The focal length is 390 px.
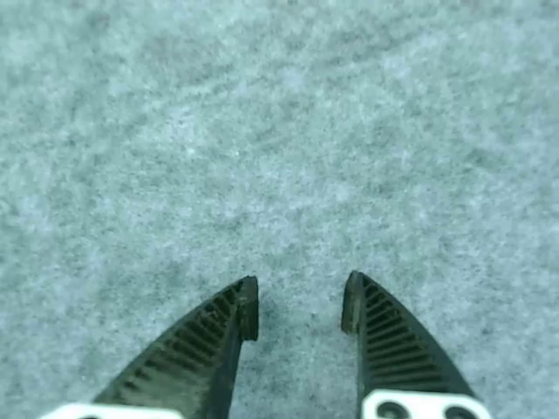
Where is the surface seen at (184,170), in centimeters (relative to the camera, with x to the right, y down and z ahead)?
(-3.5, -1.3, 13.1)

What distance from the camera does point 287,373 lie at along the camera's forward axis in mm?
130

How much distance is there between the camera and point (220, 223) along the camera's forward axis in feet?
0.428

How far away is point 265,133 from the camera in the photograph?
12.9 cm

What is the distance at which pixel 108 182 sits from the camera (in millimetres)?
133

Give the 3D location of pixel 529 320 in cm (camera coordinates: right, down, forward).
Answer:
(7.6, 3.5, 12.5)

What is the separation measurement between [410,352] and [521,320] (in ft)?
0.193

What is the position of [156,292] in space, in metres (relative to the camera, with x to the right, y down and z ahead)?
(-0.045, 0.028, 0.132)

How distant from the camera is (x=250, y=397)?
131 mm

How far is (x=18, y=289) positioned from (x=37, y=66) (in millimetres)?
76

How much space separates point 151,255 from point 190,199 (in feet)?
0.076

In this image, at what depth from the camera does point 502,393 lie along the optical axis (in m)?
0.126

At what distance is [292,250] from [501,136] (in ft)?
0.247

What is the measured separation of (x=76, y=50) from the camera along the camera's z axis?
0.133m

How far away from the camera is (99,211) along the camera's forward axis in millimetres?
133

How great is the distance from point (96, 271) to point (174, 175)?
0.137ft

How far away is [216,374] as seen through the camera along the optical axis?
83 millimetres

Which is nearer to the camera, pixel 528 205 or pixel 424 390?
pixel 424 390

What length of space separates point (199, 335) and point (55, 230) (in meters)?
0.073

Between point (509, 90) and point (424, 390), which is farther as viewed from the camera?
point (509, 90)

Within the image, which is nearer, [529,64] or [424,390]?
[424,390]
